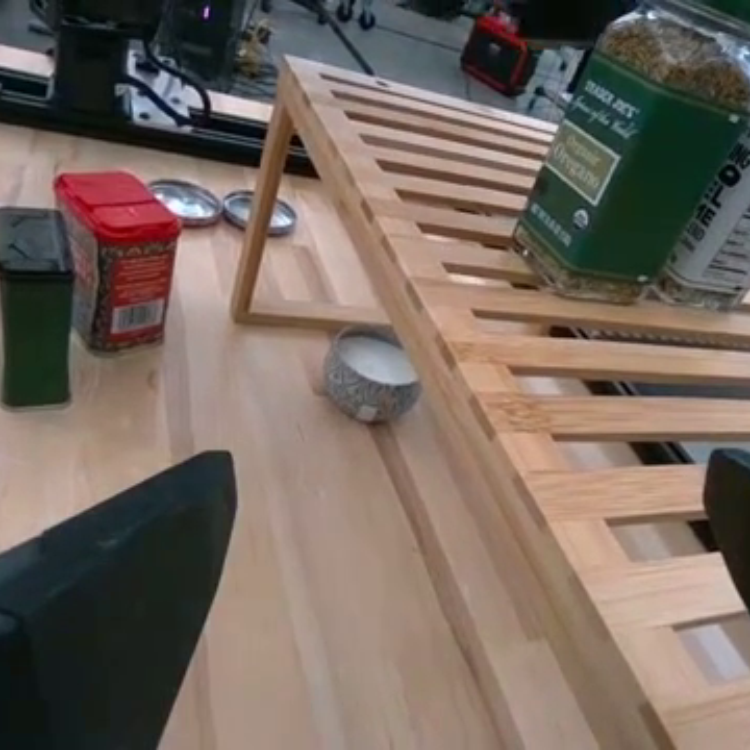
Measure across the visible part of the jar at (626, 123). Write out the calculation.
Real size ≈ 5.2 cm
Edges: (573, 96), (716, 168)
Apparent size = √((716 − 573)² + (168 − 96)²) = 160 px
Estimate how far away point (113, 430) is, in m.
0.345
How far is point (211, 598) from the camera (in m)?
0.098
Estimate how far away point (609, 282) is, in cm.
24.0
